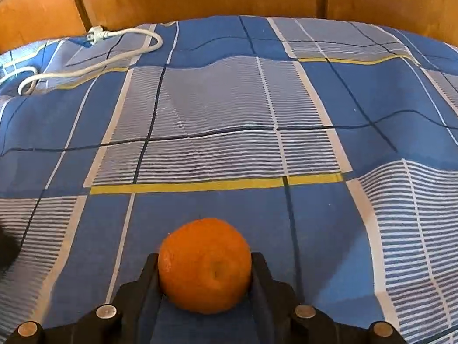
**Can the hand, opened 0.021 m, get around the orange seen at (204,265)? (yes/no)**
No.

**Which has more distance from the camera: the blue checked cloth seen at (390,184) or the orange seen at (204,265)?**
The blue checked cloth.

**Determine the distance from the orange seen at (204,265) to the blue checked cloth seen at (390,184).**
0.116 m.

